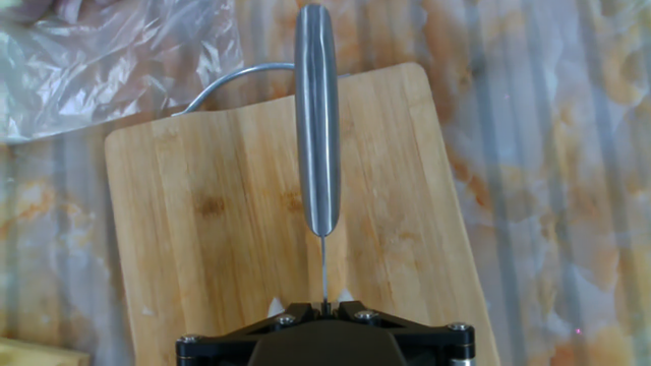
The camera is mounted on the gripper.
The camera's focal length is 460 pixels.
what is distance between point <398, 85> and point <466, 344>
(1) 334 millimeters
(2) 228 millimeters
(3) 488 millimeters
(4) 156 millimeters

(2) 228 millimeters

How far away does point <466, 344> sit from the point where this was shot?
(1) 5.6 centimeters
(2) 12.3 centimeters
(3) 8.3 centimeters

(2) 12.3 centimeters

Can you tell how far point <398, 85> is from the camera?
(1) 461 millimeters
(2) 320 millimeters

(2) 320 millimeters

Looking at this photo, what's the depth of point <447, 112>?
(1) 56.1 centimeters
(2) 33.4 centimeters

(2) 33.4 centimeters

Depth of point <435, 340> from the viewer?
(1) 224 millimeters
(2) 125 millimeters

(2) 125 millimeters

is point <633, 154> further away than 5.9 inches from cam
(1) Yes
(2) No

(1) Yes

